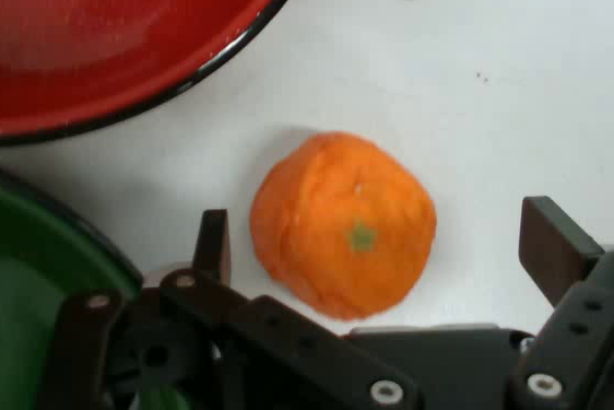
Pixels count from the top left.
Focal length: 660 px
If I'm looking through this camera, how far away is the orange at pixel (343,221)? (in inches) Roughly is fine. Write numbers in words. Eight inches
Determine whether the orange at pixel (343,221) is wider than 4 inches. Nope
